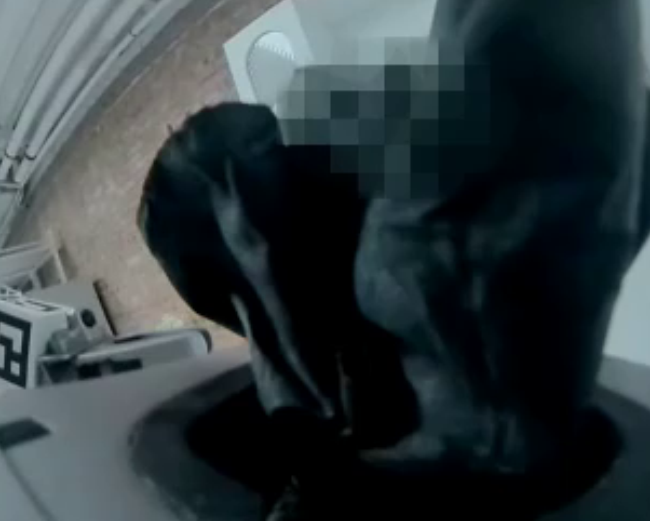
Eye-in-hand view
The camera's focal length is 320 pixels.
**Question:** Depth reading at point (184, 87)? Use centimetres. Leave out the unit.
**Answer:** 150

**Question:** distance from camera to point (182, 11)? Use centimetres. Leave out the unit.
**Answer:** 140

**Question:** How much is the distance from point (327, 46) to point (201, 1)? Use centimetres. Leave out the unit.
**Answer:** 96

